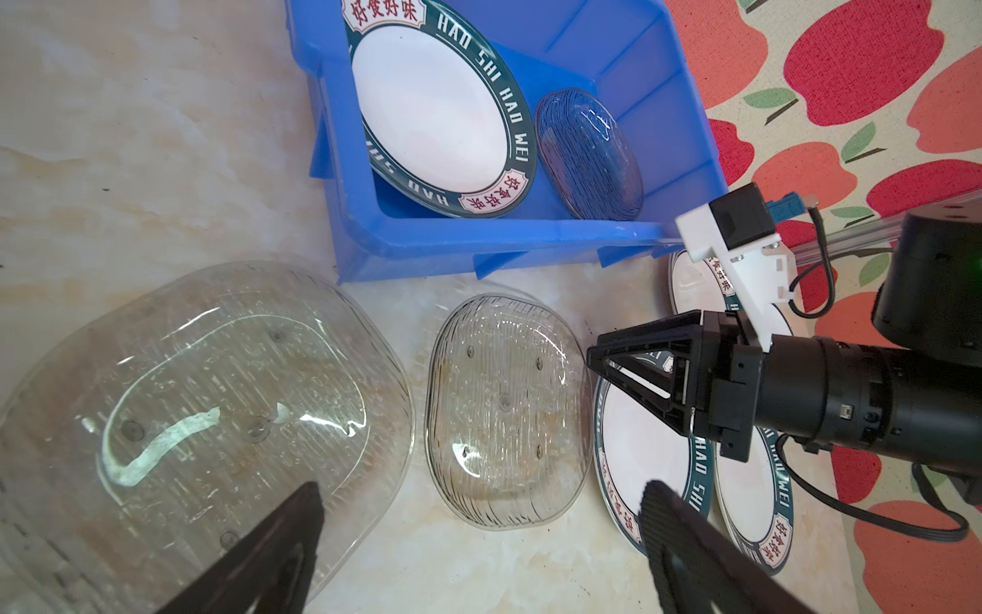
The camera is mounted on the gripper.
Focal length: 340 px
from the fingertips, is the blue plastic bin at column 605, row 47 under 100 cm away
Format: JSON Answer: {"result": true}
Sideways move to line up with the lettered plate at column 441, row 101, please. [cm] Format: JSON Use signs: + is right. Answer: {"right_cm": -3.0}
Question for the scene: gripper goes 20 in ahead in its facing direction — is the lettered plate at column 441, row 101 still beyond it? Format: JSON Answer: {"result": false}
